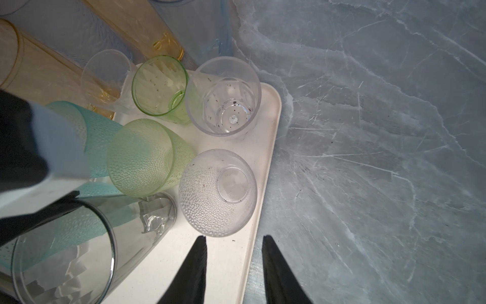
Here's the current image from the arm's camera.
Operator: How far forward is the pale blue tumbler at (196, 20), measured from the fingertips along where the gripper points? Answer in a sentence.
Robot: To be level with the pale blue tumbler at (196, 20), the gripper must still advance 0.145 m.
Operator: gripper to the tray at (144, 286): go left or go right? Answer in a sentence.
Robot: Relative to my fingers, the tray is on my left.
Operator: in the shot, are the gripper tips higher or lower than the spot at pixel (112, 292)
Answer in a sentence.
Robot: In the shot, the gripper tips appear higher than the spot at pixel (112, 292).
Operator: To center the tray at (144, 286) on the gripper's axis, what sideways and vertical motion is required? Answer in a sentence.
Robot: The in-plane displacement from the gripper axis to the tray at (144, 286) amounts to 0.138 m to the left and 0.204 m down.
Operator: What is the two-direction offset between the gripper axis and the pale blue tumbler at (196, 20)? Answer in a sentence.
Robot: The in-plane displacement from the gripper axis to the pale blue tumbler at (196, 20) amounts to 0.038 m to the left and 0.116 m up.
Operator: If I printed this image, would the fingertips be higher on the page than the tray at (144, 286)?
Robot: Yes.
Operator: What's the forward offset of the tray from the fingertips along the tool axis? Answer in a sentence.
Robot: Along the gripper's pointing direction, the tray lies ahead of the fingertips by 0.081 m.
